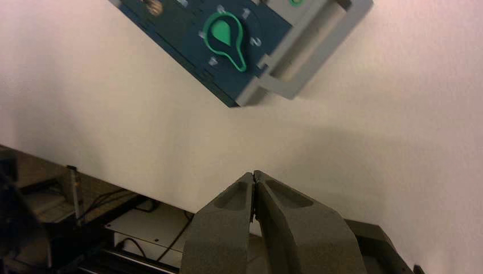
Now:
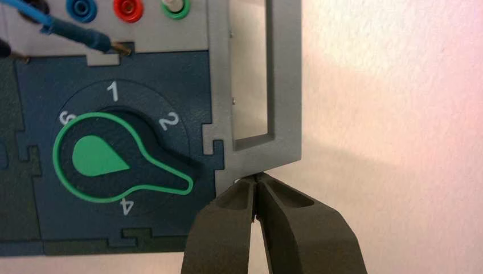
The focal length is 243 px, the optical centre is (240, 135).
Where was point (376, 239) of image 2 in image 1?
[405, 11]
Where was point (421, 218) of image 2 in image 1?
out of view
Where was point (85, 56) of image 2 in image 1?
out of view
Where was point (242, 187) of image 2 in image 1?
on the gripper
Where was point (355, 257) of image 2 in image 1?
on the gripper
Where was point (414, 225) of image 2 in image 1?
out of view
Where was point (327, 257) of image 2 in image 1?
on the gripper
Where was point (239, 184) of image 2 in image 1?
on the gripper
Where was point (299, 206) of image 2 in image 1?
on the gripper
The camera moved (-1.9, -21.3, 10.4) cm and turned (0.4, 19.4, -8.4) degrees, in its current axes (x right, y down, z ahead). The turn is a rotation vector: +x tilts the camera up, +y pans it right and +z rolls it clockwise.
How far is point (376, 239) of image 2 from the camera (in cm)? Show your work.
In image 1: (405, 11)
Lens distortion: small
Without the rotation = (405, 11) rotated by (-0.4, -19.4, 8.4) degrees = (317, 48)
Disparity in y = 48 - 239 = -191 px
Pixels from centre = 48 - 135 = -87 px
Depth = (focal length × move down - pixels from centre × move ahead) / disparity = (243 × (-21.3) - (-87) × 10.4) / (-191) = (-5175.9 - (-904.8)) / (-191) = -4271.1 / (-191) = 22.4 cm
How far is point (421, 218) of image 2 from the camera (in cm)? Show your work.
In image 1: out of view, so can't triangulate
Depth by eye ≈ 21.8 cm
